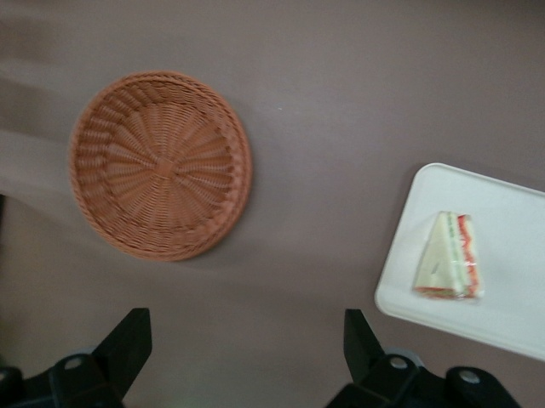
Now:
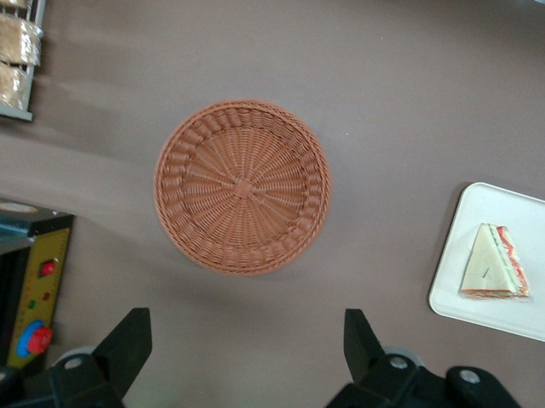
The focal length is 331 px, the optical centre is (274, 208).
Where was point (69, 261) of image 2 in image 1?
[2, 243]
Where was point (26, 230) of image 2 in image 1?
out of view
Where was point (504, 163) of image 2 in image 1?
[468, 141]
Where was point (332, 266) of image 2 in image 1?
[265, 255]
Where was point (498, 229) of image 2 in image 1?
[459, 218]
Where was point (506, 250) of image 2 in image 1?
[462, 242]
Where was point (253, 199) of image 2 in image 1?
[176, 180]
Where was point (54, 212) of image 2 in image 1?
out of view
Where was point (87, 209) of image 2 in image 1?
[17, 189]
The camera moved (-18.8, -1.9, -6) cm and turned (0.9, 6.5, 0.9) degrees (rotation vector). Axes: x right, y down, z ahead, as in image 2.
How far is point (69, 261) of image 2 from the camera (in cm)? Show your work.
In image 1: (2, 243)
Lens distortion: small
Without the rotation = (2, 243) rotated by (-0.9, -6.5, -0.9) degrees = (-68, 258)
Parallax in x = -68 − 69 = -137 px
Pixels from centre = -68 − 274 = -342 px
Depth = (focal length × move right − pixels from centre × move ahead) / parallax = (331 × (-18.8) − (-342) × (-6)) / (-137) = (-6222.8 − 2052) / (-137) = -8274.8 / (-137) = 60.4 cm
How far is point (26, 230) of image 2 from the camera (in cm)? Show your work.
In image 1: out of view, so can't triangulate
Depth by eye ≈ 47.0 cm
